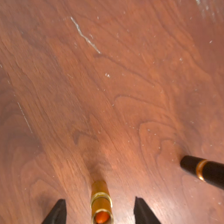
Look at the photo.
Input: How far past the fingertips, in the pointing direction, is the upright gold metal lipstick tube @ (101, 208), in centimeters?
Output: 0.9 centimeters
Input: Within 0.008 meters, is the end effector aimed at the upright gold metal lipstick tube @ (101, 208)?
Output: no
